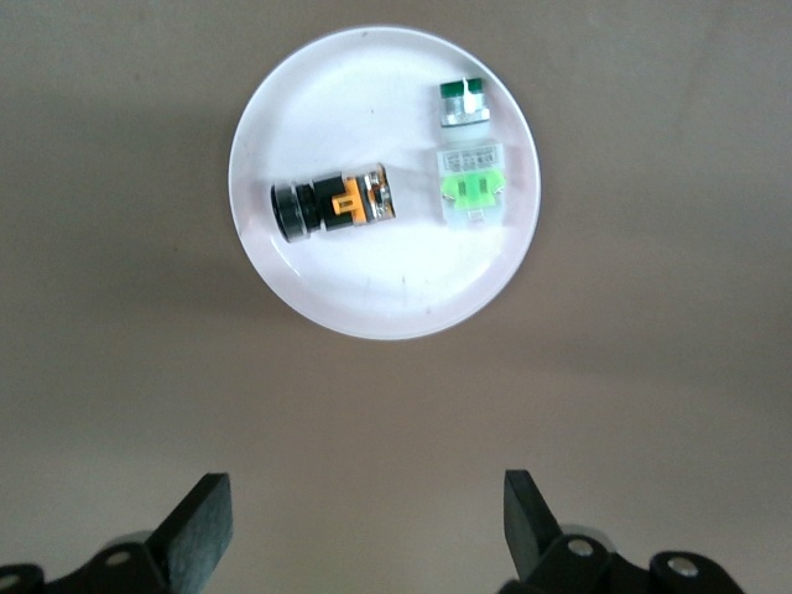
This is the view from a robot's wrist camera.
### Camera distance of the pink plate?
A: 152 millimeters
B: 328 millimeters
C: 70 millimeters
B

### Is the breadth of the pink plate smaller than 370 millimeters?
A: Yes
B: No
A

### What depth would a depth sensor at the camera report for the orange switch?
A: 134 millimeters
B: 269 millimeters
B

